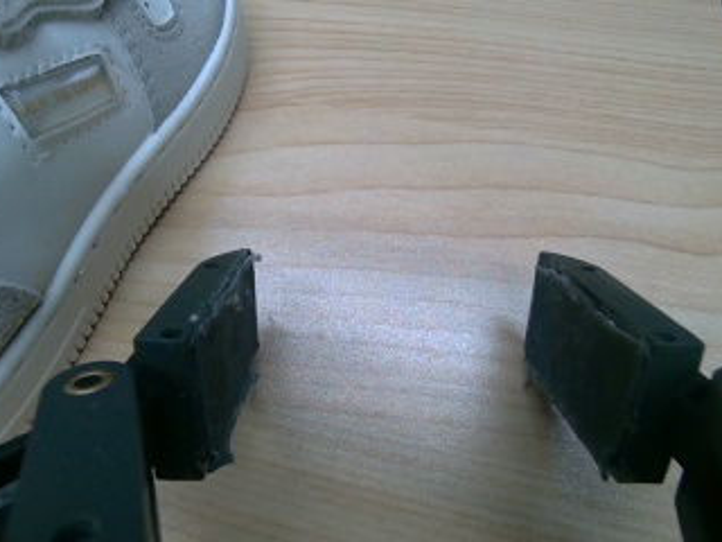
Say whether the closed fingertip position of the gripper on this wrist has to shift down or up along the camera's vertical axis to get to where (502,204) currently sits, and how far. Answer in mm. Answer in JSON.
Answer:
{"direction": "up", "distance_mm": 24}

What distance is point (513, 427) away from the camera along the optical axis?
0.102 meters

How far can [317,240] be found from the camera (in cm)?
12.2

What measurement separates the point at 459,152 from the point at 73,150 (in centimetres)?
9.4

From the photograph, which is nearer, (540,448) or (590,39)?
(540,448)

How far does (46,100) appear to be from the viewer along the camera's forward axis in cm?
9.0

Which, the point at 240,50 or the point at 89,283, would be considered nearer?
the point at 89,283

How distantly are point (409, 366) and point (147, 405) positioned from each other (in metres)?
0.057

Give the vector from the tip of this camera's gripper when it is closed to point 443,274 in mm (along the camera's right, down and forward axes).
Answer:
(13, -6, 6)

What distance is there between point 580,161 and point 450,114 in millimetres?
39

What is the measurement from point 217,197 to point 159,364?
0.235 feet

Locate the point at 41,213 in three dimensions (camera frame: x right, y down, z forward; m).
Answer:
(-0.060, -0.011, 0.091)

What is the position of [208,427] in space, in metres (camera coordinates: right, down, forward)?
(-0.021, 0.022, 0.068)

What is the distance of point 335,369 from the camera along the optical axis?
0.351ft

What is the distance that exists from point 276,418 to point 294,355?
1.4 centimetres

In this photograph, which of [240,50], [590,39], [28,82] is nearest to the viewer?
[28,82]

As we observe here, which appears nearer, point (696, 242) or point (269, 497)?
point (269, 497)

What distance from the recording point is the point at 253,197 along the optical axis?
128mm

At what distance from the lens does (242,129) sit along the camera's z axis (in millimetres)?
139

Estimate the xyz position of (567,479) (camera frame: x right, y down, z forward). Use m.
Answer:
(0.041, 0.041, 0.097)

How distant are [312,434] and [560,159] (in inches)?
3.88

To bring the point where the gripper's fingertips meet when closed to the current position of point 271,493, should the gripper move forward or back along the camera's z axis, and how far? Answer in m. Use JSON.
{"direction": "back", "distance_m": 0.018}

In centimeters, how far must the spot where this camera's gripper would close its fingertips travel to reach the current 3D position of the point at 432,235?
2.2

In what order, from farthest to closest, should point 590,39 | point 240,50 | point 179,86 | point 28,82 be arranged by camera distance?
point 590,39 > point 240,50 > point 179,86 > point 28,82

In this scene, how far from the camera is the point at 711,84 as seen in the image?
15.2 cm

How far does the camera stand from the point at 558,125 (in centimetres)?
14.2

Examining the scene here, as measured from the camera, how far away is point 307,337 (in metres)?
0.110
